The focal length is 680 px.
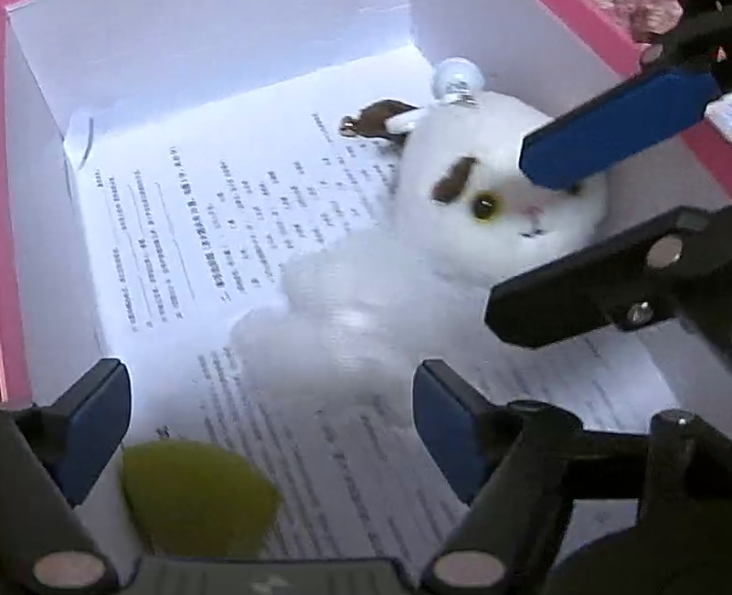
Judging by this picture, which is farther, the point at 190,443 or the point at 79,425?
the point at 190,443

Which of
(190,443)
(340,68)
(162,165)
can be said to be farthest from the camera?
(340,68)

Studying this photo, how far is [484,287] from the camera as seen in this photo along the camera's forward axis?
238mm

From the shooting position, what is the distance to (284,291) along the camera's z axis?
0.28m

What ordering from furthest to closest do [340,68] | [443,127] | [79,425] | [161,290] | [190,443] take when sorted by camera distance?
1. [340,68]
2. [161,290]
3. [443,127]
4. [190,443]
5. [79,425]

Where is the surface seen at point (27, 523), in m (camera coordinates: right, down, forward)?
(-0.038, 0.028, 0.069)

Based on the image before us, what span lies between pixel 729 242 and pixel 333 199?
22.2 cm

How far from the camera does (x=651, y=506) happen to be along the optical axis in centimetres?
7.6

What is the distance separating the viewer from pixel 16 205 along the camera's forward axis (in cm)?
19.8

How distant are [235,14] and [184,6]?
0.086ft

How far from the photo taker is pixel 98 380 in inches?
5.37

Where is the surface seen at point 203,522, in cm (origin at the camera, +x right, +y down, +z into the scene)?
(-5.0, 7.3, 20.7)

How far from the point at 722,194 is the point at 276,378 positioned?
0.17m

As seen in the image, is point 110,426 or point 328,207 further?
point 328,207

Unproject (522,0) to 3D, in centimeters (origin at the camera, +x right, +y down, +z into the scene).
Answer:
(6.4, -11.3, 24.3)

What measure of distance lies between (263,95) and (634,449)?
291 millimetres

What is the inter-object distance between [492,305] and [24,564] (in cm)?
10.6

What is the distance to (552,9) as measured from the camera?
0.23 metres

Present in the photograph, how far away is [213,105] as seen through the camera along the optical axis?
33.8 cm

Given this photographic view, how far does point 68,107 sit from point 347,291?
178 millimetres

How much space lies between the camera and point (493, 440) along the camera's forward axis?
0.12 m

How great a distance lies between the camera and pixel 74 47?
27.9 cm

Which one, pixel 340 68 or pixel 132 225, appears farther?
pixel 340 68
